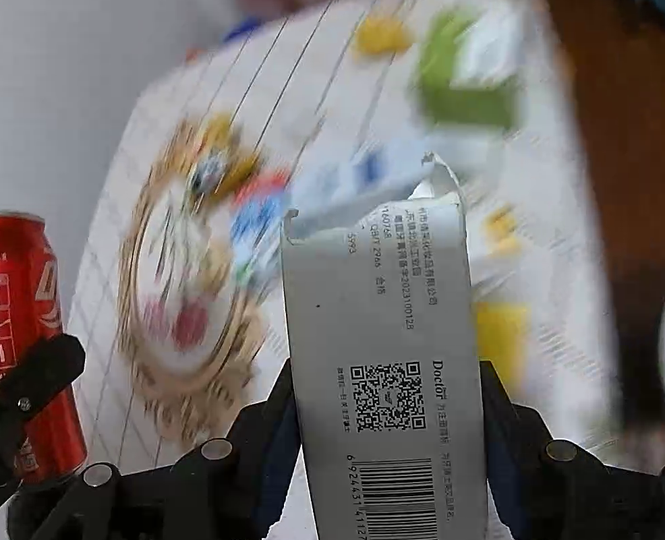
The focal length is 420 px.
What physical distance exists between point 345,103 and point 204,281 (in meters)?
0.197

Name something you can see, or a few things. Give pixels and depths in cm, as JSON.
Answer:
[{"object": "torn grey carton", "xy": [385, 373], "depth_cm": 9.9}]

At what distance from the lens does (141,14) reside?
0.860m

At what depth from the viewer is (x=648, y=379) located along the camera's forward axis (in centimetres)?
48.6

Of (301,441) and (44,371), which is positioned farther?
(44,371)

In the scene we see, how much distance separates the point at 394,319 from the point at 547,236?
0.177 meters

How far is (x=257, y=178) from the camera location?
0.360 m

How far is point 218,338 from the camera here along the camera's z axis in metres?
0.322

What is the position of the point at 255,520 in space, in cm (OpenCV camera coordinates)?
(-1.5, 4.5, 6.5)

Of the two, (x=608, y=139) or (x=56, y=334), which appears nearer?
(x=56, y=334)

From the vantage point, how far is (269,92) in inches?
15.90

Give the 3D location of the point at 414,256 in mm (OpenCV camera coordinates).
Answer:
(20, -3, 101)

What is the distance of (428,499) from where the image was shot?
0.095 m

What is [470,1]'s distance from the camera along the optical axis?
33.0 centimetres

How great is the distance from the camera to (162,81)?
544 millimetres

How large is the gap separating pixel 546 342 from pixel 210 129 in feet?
1.273

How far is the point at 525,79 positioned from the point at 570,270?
0.161 meters

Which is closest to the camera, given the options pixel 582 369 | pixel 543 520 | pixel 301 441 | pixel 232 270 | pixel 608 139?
pixel 543 520
